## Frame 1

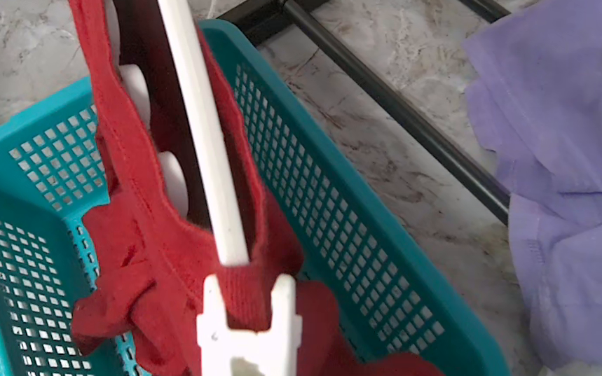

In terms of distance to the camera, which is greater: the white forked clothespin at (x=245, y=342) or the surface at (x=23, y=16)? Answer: The surface at (x=23, y=16).
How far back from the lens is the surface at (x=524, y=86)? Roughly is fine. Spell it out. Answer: Forty-seven centimetres.
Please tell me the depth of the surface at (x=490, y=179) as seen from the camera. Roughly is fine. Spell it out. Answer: Forty-three centimetres.
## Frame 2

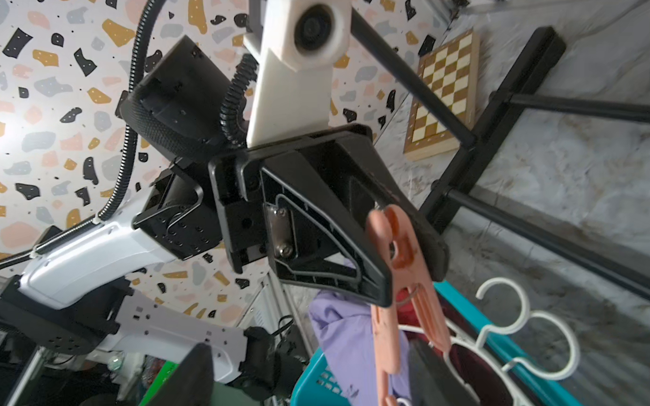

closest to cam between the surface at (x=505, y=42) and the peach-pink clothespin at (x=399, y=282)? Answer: The peach-pink clothespin at (x=399, y=282).
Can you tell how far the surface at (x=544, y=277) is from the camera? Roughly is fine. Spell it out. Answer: Thirty-eight centimetres.
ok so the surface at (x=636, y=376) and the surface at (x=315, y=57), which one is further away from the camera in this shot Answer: The surface at (x=636, y=376).
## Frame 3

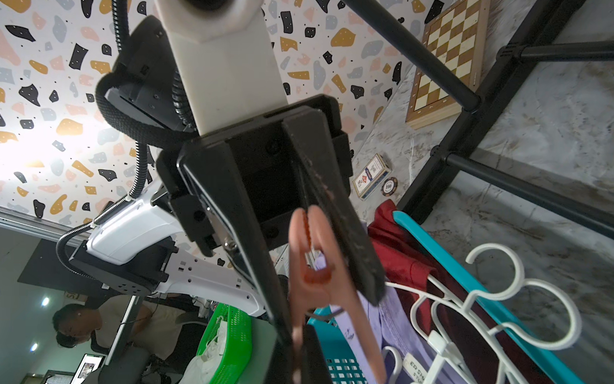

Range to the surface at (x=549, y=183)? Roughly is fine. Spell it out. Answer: Thirty-one centimetres.
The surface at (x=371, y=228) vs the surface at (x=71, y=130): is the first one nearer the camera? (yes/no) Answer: Yes.
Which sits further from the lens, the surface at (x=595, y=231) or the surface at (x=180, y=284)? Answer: The surface at (x=180, y=284).
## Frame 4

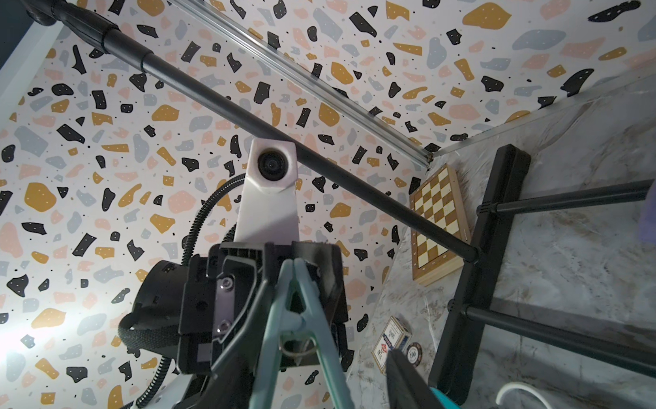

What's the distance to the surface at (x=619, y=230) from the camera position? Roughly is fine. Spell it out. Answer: Thirty centimetres.
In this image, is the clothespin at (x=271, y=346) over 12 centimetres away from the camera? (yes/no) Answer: No.
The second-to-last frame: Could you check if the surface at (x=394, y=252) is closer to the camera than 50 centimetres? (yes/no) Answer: Yes.
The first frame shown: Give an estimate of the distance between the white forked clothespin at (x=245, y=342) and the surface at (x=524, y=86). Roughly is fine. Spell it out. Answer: Forty-five centimetres.
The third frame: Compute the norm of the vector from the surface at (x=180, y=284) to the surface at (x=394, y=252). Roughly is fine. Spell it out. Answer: Thirty-five centimetres.
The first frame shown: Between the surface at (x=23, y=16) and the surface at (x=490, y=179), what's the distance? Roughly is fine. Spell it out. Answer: Fifty-seven centimetres.
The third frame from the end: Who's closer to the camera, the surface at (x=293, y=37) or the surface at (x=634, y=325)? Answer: The surface at (x=293, y=37).
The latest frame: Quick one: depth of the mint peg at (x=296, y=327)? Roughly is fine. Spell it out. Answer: Nine centimetres.
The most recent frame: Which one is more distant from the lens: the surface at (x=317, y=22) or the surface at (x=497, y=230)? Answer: The surface at (x=317, y=22).
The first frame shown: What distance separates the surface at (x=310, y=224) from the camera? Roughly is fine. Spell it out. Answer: Forty centimetres.
